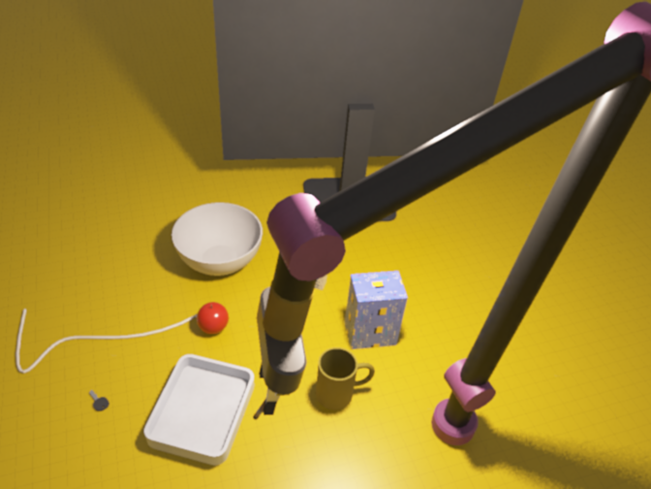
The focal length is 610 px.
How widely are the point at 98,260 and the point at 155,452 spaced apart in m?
0.491

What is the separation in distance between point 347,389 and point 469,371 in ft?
0.729

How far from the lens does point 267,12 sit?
1.165 meters

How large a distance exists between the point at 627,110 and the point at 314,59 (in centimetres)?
73.2

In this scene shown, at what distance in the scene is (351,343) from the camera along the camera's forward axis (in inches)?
46.77

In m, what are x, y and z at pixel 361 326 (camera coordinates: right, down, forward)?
(0.068, 0.155, 1.149)

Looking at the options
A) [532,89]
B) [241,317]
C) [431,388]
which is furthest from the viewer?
[241,317]

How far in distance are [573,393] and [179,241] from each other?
853 mm

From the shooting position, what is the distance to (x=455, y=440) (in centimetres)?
104.6

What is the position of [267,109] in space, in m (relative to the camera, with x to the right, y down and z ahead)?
(-0.126, -0.293, 1.312)

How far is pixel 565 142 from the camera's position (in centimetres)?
178.1

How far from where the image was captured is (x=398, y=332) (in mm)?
1181

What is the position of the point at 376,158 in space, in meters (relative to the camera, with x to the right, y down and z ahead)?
(0.139, -0.235, 1.665)

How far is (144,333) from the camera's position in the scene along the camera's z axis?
3.888 feet

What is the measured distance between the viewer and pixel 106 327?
119.5 cm

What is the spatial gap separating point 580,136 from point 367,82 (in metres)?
0.678

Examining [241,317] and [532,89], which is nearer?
[532,89]

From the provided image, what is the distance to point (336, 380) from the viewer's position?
1033 millimetres

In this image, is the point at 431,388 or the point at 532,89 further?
the point at 431,388

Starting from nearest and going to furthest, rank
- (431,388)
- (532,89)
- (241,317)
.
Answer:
(532,89)
(431,388)
(241,317)

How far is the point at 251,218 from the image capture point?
4.436ft

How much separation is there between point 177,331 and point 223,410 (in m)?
0.207
